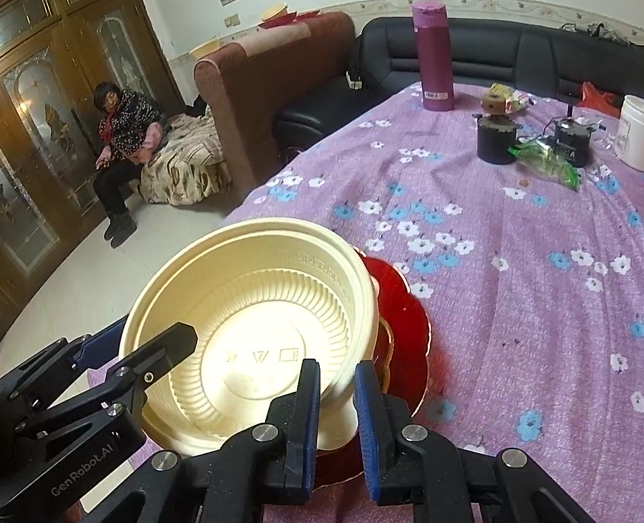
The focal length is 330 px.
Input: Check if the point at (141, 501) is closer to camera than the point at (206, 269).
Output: yes
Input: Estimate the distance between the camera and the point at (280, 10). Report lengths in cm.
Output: 124.7 cm
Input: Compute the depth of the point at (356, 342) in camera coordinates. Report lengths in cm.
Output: 13.4 cm
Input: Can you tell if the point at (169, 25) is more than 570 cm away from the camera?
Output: no
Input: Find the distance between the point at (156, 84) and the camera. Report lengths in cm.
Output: 262.6 cm
